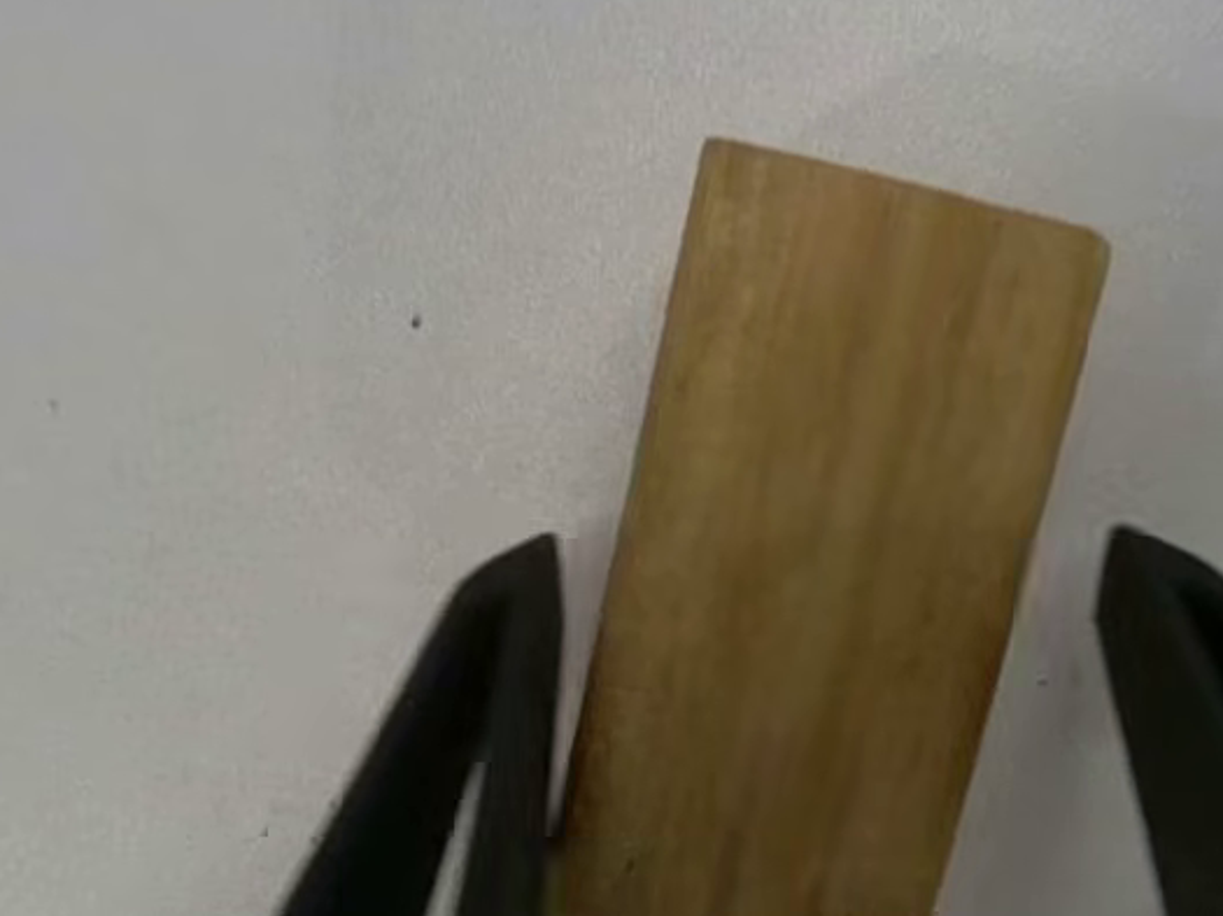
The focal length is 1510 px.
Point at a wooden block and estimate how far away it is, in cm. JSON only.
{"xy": [886, 301], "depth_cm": 10.2}
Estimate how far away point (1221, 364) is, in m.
0.130
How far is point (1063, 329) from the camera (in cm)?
10.2
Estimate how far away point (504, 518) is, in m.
0.136
